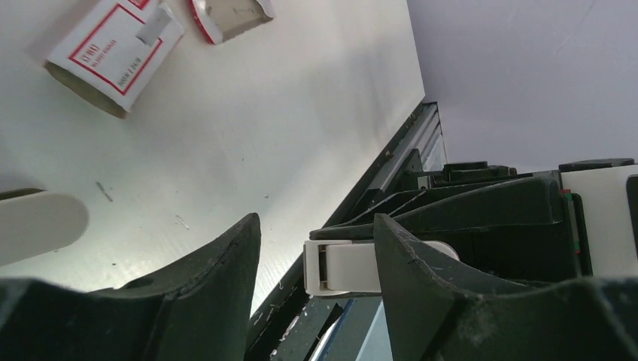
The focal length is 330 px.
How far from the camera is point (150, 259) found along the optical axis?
187mm

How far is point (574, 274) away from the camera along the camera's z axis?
144 millimetres

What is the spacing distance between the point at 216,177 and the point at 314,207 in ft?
0.399

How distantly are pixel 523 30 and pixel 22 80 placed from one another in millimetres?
702

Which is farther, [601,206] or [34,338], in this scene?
[601,206]

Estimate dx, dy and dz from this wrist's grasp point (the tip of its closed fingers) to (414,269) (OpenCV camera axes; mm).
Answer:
(27, 6, -63)

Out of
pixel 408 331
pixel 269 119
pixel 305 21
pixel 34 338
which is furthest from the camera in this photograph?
pixel 305 21

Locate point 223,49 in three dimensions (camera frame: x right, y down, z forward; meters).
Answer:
(-0.072, -0.099, 0.238)

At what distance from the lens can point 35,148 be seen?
14.6 cm

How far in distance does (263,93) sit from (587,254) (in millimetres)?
237

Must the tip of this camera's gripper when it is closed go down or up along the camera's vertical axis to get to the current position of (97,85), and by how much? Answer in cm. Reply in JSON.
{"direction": "up", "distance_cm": 6.3}

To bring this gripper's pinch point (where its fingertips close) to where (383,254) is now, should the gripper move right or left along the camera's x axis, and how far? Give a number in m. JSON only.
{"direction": "right", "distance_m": 0.026}

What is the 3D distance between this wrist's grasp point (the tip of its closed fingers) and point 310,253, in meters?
0.029

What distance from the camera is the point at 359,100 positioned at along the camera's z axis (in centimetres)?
42.0

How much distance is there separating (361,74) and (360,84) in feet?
0.052

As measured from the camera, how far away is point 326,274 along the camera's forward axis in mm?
167

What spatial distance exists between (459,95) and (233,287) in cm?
70.5

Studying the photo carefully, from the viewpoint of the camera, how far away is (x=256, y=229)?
0.137 m

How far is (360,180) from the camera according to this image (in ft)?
1.357

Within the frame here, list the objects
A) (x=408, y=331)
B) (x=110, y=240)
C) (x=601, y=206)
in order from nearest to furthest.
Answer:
(x=408, y=331) < (x=601, y=206) < (x=110, y=240)

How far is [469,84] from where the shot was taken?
0.670m

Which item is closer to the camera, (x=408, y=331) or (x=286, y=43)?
(x=408, y=331)

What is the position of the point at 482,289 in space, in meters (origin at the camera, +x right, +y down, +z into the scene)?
(0.032, 0.021, 0.063)

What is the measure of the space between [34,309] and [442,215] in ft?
0.527

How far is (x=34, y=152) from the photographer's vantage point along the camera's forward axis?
145 millimetres

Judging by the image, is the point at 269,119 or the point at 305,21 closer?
the point at 269,119

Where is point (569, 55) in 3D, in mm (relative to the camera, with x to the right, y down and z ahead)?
(439, -227, 568)
